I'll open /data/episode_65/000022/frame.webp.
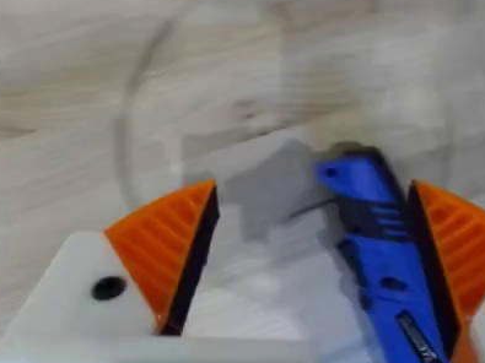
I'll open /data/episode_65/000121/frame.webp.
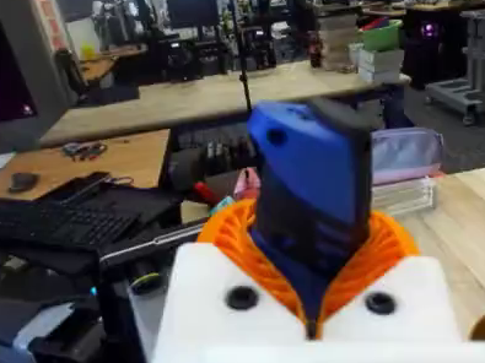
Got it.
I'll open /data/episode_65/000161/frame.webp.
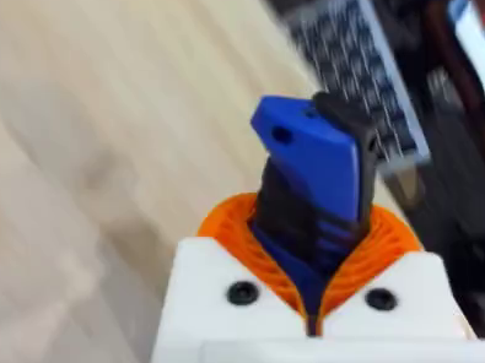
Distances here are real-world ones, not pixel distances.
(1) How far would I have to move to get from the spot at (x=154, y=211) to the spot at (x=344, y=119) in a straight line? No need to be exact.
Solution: I get 21 cm.
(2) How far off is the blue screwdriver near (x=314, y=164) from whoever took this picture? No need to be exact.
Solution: Close to 16 cm.
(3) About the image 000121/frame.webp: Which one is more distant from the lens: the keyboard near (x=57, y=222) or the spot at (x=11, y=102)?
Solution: The spot at (x=11, y=102) sits farther back.
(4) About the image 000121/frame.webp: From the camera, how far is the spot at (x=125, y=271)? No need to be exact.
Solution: 29 cm or so.
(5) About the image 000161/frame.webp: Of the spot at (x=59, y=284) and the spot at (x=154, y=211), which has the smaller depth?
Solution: It's the spot at (x=59, y=284).
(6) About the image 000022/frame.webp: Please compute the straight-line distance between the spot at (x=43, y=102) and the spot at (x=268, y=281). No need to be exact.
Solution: Looks like 18 cm.
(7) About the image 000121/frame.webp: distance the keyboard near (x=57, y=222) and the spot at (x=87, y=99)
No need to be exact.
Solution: Best guess: 193 cm.
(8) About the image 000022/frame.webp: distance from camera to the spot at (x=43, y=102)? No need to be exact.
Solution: Close to 29 cm.
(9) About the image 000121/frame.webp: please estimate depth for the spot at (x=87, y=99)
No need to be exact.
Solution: It's 279 cm away.
